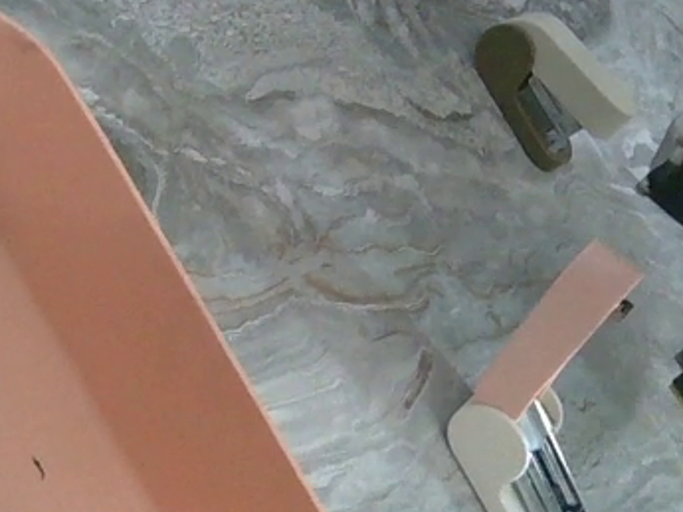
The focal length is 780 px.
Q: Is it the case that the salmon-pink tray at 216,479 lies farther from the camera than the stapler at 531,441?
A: no
